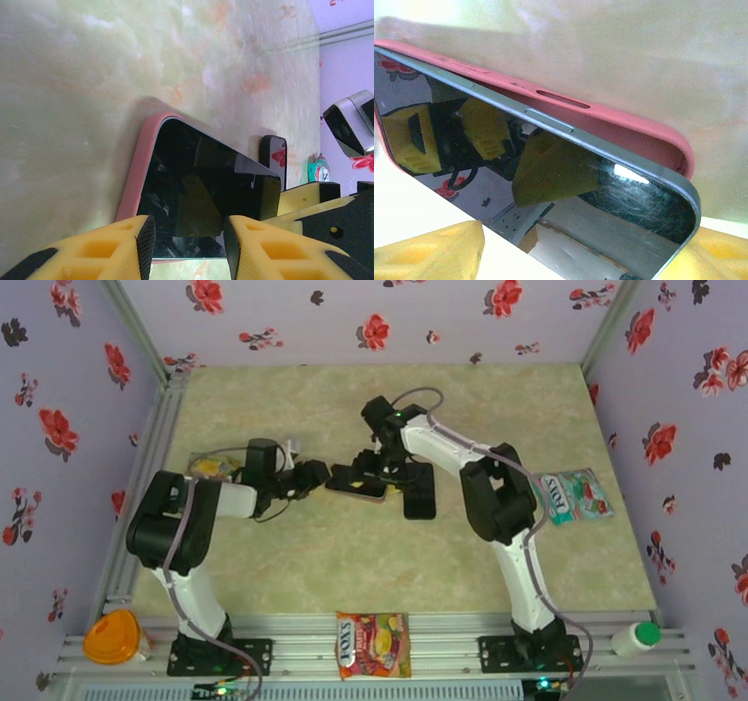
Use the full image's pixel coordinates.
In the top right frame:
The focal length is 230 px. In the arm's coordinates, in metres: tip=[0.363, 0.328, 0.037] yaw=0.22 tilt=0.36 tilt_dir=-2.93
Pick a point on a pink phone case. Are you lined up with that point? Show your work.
Pink phone case: at (608, 120)
Spot straight below the gripper: (583, 195)
Gap right in the picture ≈ 0.012 m
Gap up in the picture ≈ 0.043 m
Picture right, in the arm's axes = (cos(yaw), sin(yaw)) = (cos(0.22), sin(0.22)) = (0.976, 0.218)
Picture up, in the arm's axes = (-sin(yaw), cos(yaw)) = (-0.218, 0.976)
Move = gap right × picture right + gap up × picture up = 0.012 × (0.976, 0.218) + 0.043 × (-0.218, 0.976) = (0.002, 0.045) m
New position = tip + move = (0.363, 0.328) + (0.002, 0.045) = (0.365, 0.373) m
Length of the move = √(0.002² + 0.045²) = 0.045 m
Lined up (within 0.02 m)? 0.045 ≥ 0.02, so no
